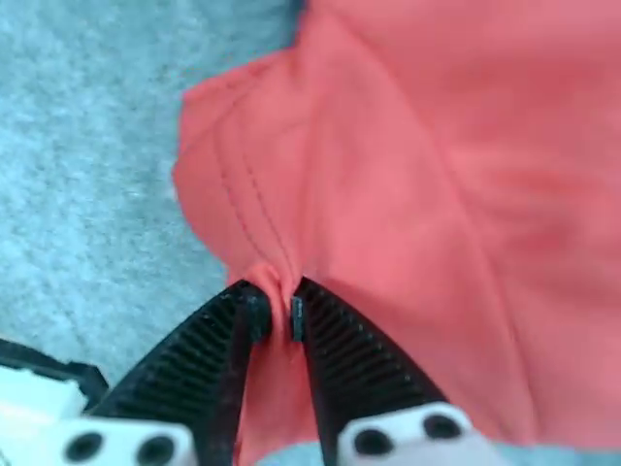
What is the distance between the camera and point column 70, row 179?
about 11.5 centimeters

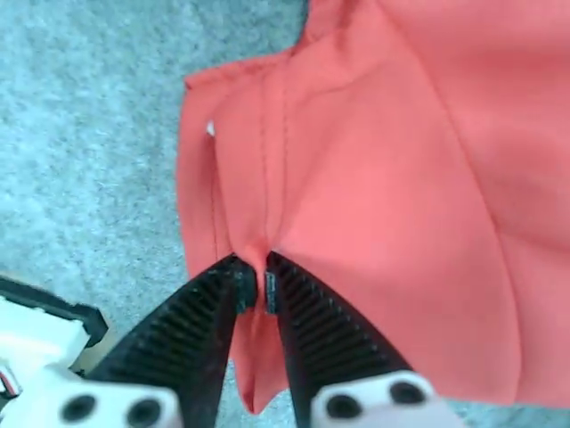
What is the distance between the camera and point column 278, row 20?
about 10.6 centimeters

